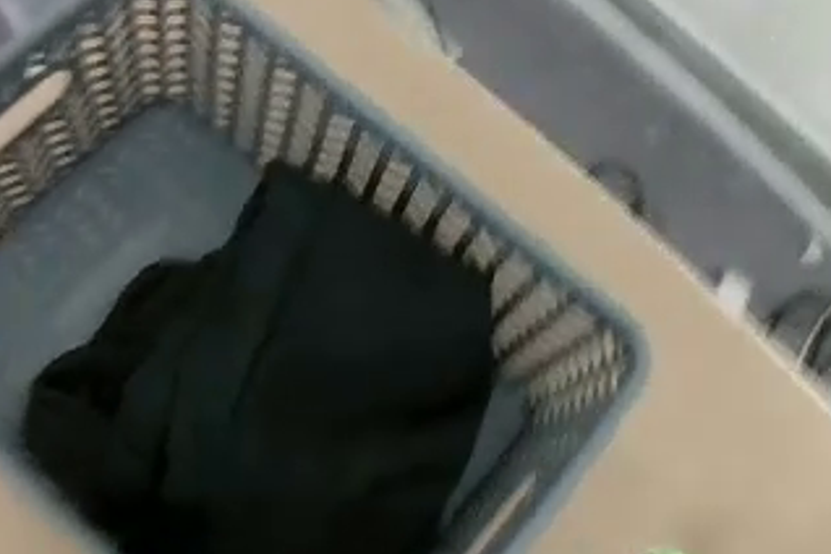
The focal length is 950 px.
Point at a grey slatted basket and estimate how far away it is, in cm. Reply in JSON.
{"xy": [565, 346], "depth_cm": 44.0}
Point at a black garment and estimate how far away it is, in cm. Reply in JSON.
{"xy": [278, 406], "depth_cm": 35.8}
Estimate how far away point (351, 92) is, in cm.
40.9
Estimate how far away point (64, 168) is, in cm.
49.3
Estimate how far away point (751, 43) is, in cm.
156.1
